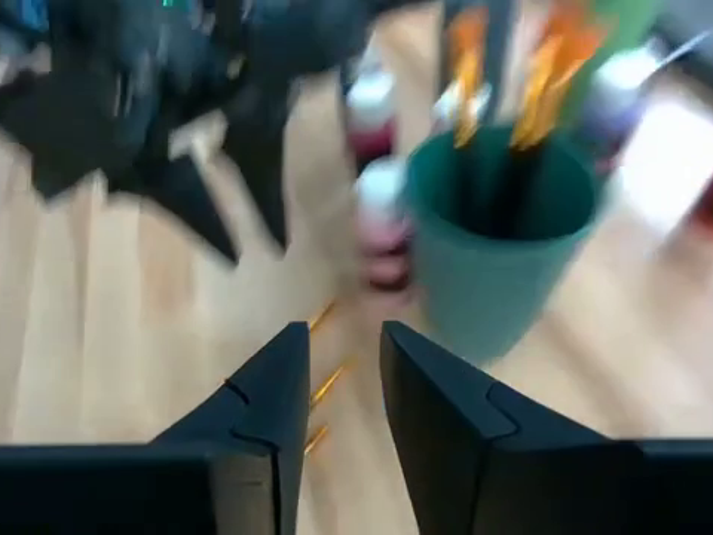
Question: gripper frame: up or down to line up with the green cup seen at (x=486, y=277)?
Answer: down

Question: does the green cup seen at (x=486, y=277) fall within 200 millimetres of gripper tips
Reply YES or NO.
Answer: YES

